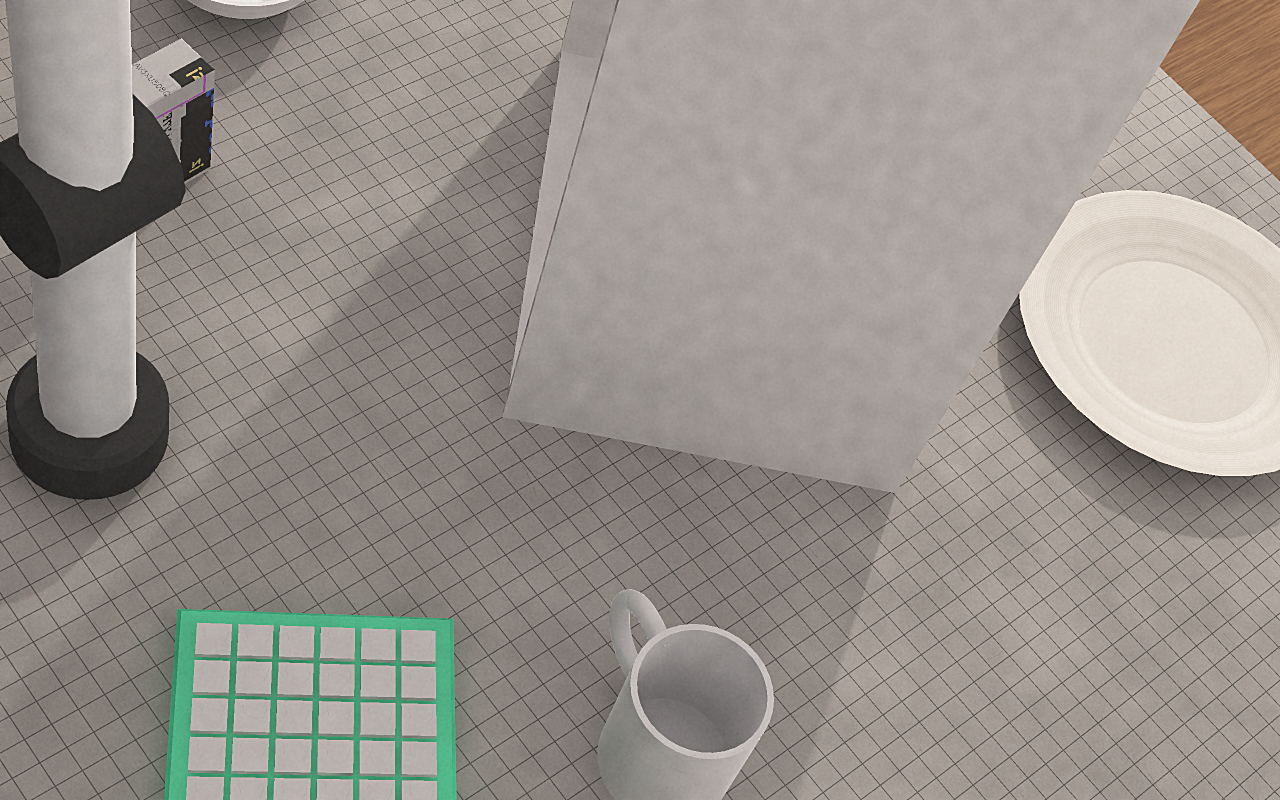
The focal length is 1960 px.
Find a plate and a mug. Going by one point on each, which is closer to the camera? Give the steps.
Plate: pixel (1164, 329), depth: about 115.6 cm
Mug: pixel (684, 704), depth: about 95.5 cm
Comparison: 95.5 < 115.6
Closer: mug
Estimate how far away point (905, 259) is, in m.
0.895
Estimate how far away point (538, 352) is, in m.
0.980
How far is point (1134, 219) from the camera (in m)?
1.189
